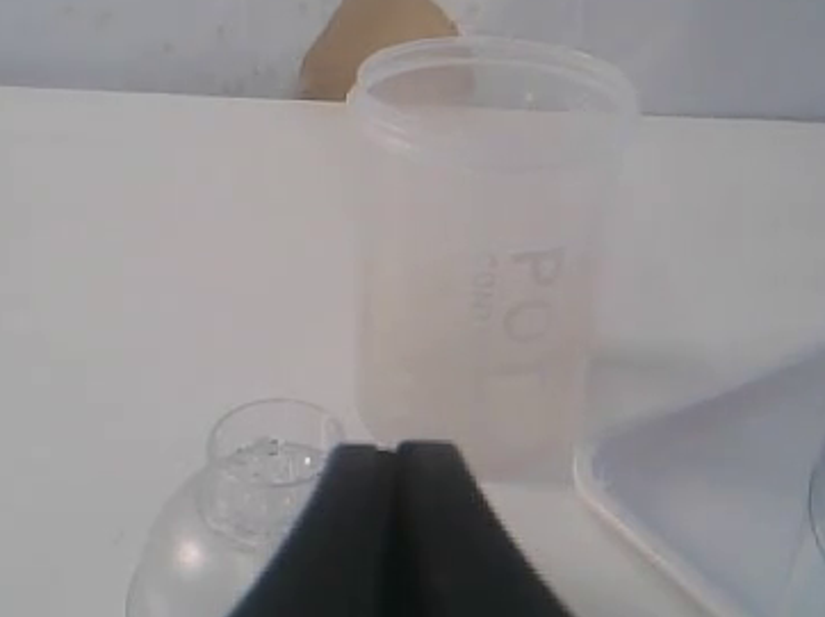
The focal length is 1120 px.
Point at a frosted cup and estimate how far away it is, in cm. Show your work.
Position in the image: (493, 137)
Endpoints: (359, 232), (594, 274)
Span in the image = √((594 - 359)² + (274 - 232)²) = 239 px
True span ≈ 8.1 cm
Depth = focal length · true span / span in the image = 1120 · 8.1 / 239 = 38.0 cm
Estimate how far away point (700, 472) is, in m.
0.412
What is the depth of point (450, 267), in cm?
36.3
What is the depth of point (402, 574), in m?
0.095
